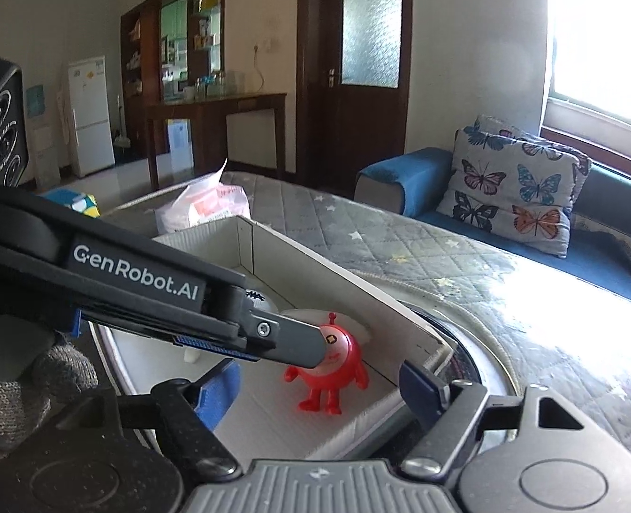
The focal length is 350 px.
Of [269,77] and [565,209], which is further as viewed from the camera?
[269,77]

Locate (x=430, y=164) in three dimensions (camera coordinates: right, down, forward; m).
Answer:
(0.502, -0.410, 1.441)

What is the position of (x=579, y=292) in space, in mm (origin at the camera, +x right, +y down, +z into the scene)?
(378, 44, 392)

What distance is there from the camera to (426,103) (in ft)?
5.93

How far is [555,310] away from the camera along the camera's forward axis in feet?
1.17

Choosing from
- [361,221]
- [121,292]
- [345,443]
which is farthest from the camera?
[361,221]

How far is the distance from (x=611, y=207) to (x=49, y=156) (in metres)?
5.11

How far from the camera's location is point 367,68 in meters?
2.27

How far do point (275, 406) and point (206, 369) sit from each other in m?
0.07

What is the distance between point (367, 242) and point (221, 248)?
0.21m

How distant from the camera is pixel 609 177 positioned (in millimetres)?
1183

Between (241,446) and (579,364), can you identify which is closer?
(241,446)

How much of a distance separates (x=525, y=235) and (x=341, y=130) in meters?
1.58

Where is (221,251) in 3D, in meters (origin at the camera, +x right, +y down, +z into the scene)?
(-0.109, -0.007, 0.397)

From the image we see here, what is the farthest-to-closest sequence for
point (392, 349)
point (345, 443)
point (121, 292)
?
1. point (392, 349)
2. point (345, 443)
3. point (121, 292)

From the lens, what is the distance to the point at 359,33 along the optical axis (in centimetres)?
216.0

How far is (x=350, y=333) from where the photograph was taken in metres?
0.27

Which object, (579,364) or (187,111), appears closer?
(579,364)

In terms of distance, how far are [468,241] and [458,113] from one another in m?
1.53

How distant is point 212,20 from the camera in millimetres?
2676

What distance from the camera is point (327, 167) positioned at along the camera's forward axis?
2.58 meters

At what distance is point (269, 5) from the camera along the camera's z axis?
2118mm

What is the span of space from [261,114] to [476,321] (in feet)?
8.48
